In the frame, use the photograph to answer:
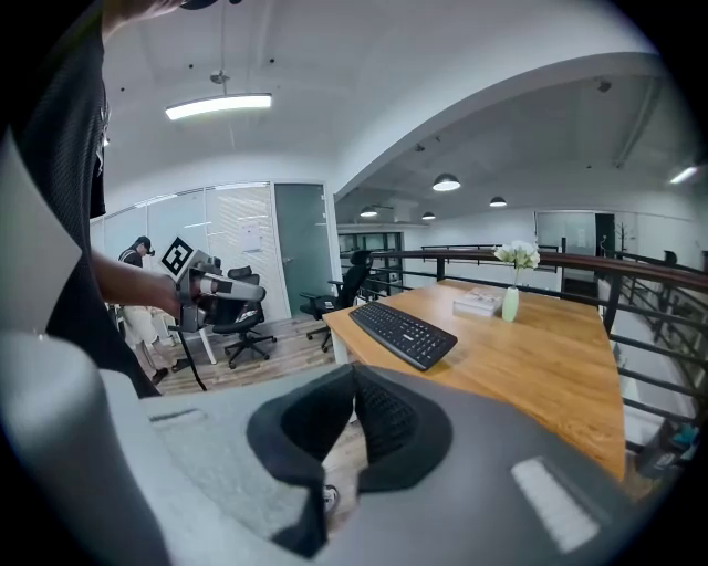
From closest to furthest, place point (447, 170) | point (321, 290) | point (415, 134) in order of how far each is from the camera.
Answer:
point (415, 134)
point (321, 290)
point (447, 170)

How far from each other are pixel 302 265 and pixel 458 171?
4895 millimetres

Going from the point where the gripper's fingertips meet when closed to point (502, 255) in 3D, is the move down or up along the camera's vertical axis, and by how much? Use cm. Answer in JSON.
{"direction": "up", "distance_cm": 15.3}

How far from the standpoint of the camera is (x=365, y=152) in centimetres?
191.4

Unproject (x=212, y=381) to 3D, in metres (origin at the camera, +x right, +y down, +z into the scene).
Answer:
(-1.431, 0.998, 1.222)

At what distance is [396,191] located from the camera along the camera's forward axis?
5304 millimetres

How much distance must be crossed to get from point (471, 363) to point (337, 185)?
3228mm

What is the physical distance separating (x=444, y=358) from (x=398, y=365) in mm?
126

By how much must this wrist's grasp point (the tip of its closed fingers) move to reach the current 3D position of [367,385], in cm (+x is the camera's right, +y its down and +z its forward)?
(1.5, 0.9, -1.5)

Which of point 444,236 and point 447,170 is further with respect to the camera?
point 444,236

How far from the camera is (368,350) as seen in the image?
0.478 m

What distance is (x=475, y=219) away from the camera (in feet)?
16.472

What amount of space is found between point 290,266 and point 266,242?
1.889ft

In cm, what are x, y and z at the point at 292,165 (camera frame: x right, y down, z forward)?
(-109.5, -206.9, 246.4)

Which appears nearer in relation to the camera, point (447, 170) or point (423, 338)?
point (423, 338)

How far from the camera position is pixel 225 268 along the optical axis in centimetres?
222.1

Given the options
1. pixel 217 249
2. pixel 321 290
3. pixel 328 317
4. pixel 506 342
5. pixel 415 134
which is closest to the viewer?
pixel 506 342

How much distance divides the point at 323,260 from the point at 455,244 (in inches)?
215.15

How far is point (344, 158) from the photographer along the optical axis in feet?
8.111

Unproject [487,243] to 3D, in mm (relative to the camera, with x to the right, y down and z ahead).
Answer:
(4639, -1383, 4871)

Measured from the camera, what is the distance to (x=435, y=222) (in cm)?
633.5

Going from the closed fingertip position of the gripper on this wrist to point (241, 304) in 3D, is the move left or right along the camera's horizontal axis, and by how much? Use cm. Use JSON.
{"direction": "left", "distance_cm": 19.8}

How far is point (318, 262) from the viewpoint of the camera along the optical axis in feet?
9.806

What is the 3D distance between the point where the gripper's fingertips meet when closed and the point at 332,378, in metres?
0.018

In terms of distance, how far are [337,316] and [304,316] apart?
2.265 metres

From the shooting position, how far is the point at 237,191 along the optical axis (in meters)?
2.158

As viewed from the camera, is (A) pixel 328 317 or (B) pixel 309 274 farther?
(B) pixel 309 274
